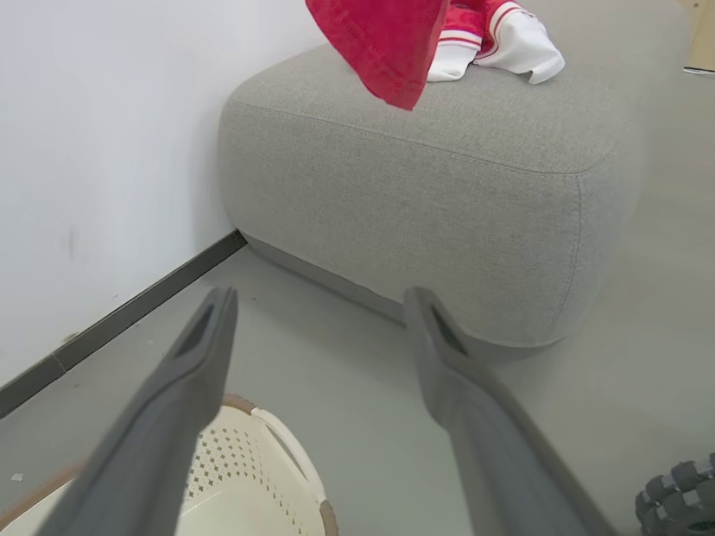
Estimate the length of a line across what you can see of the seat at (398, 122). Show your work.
Actual size ≈ 50.4 cm
Edge pixels: (245, 82), (642, 187)
Apparent size = √((642 - 245)² + (187 - 82)²) = 411 px
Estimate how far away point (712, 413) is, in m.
0.52
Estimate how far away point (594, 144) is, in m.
0.41
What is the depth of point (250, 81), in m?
0.61
